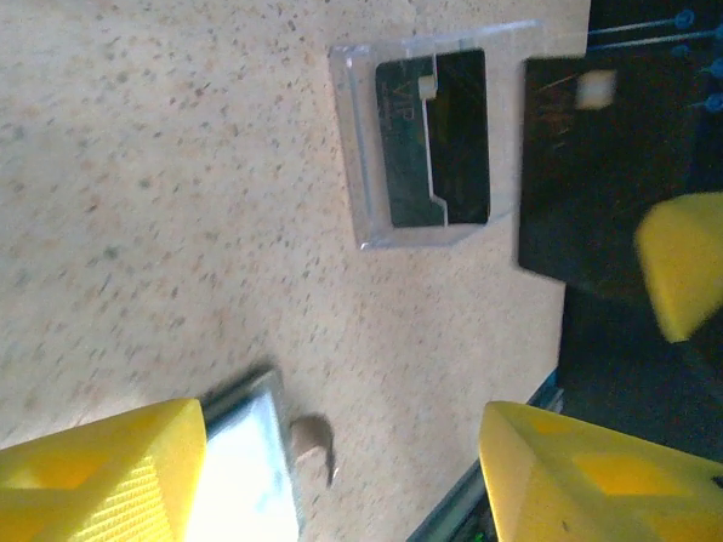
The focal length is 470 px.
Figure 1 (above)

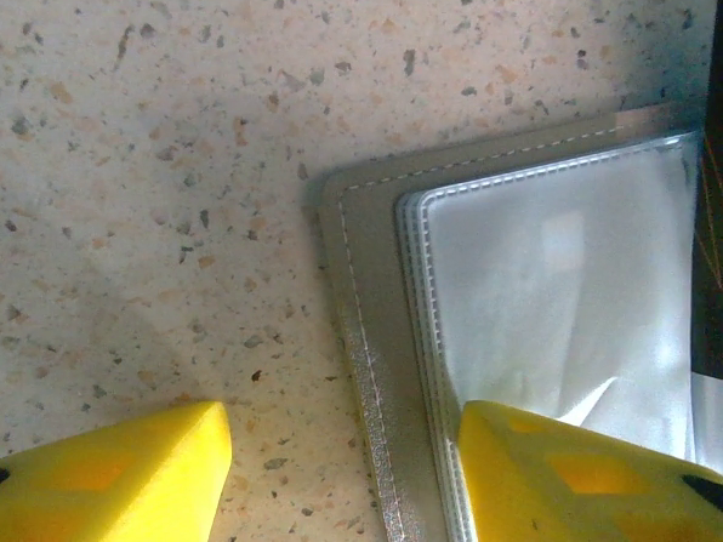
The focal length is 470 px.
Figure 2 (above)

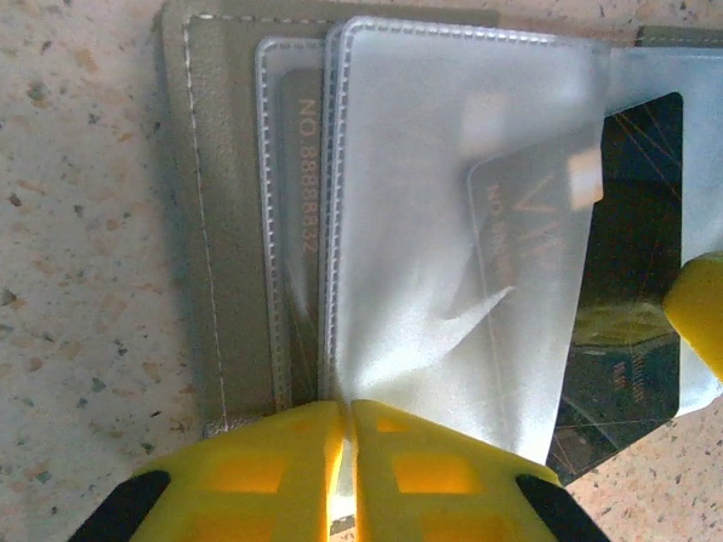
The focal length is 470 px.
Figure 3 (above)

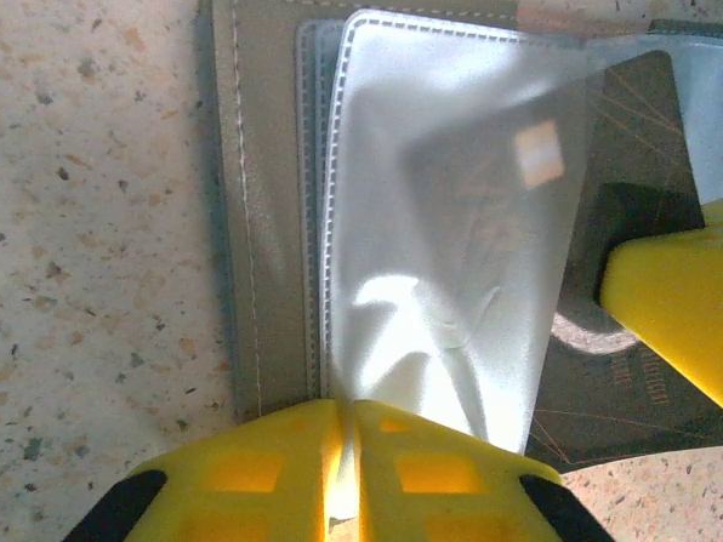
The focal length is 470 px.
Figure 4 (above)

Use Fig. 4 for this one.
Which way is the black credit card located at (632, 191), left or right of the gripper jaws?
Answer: right
